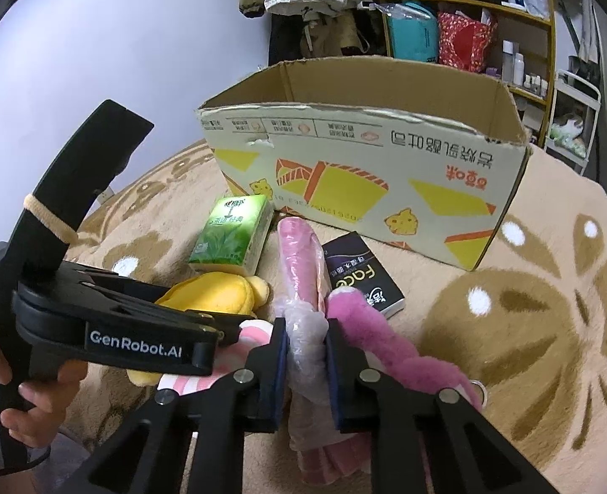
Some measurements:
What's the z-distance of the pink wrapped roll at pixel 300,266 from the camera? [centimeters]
It's about 12.5 cm away.

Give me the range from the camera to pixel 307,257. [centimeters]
The depth is 12.8 cm.

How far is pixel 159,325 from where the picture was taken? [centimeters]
Maybe 8.3 cm.

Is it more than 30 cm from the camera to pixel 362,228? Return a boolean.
False

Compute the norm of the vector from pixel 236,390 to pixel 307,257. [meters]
Around 0.075 m, point to point.

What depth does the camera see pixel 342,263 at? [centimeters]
It's roughly 17.1 cm from the lens.

